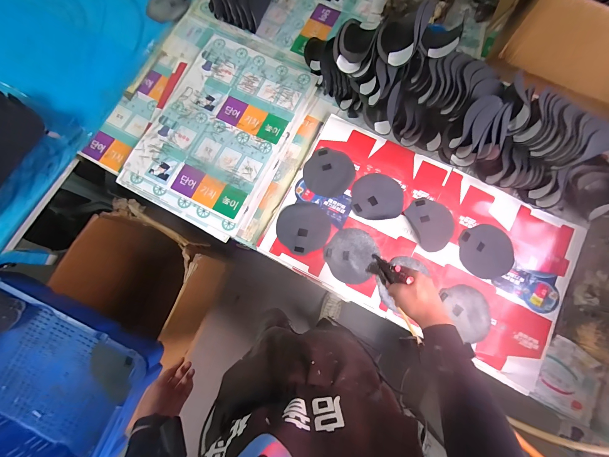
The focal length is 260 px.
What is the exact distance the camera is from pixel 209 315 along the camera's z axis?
145.6 cm

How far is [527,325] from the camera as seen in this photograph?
0.697 metres

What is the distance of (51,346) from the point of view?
0.879 m

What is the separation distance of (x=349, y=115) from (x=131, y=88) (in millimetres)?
743

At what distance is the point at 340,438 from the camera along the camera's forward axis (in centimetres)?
27.8

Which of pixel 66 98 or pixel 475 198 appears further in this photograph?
pixel 66 98

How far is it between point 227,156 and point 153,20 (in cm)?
65.9

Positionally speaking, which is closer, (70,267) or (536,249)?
(536,249)

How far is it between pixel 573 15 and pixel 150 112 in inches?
46.59

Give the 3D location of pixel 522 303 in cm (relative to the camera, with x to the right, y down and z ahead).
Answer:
(58.8, 20.1, 71.1)

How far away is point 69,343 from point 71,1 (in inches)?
48.10

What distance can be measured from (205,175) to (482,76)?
773mm

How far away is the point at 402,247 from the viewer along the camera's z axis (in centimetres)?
74.2

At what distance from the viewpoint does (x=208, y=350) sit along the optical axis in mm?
1470

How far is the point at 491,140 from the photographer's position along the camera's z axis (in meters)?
0.635

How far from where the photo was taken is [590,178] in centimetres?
70.3

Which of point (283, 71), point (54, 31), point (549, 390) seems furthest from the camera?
point (54, 31)

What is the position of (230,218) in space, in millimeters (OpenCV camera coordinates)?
(-213, -29, 758)

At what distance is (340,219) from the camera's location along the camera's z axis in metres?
0.754

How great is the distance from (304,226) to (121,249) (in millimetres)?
774

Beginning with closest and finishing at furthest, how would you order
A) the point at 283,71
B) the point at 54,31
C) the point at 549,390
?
1. the point at 549,390
2. the point at 283,71
3. the point at 54,31

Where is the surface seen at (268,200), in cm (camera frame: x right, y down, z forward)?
(-10.6, -8.2, 78.0)

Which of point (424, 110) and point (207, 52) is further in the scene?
point (207, 52)
